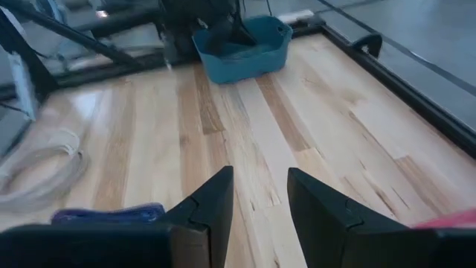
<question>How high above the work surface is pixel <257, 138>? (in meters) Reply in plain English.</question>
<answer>Relative to the work surface, the height of pixel <257, 138> is 0.000 m.</answer>
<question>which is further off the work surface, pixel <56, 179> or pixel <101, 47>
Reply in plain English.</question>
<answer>Of pixel <56, 179> and pixel <101, 47>, pixel <101, 47> is higher.</answer>
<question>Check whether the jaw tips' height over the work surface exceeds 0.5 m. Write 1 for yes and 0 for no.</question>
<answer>0</answer>
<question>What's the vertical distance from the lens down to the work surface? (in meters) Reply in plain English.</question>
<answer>The camera is 0.289 m above the work surface.</answer>
